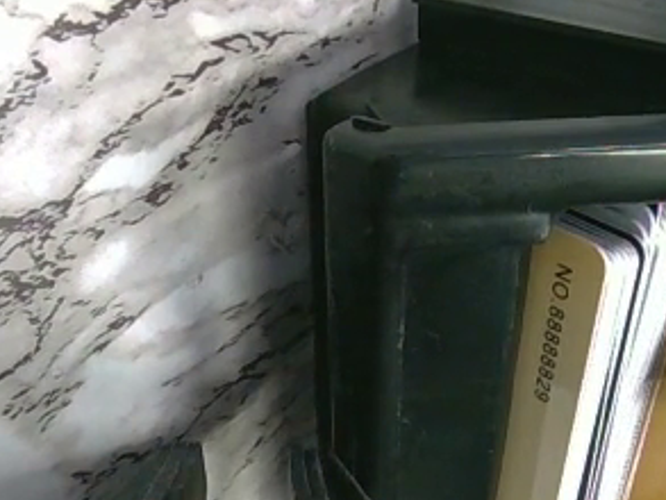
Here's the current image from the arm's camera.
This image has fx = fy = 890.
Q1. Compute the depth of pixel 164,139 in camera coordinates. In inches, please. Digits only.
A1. 4.9

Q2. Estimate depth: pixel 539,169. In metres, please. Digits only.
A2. 0.113

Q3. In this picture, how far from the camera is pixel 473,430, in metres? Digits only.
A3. 0.140

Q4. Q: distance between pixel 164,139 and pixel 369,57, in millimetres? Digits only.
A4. 49

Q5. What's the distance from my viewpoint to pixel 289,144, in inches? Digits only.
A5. 5.8

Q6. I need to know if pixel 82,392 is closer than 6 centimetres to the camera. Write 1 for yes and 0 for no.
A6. 0

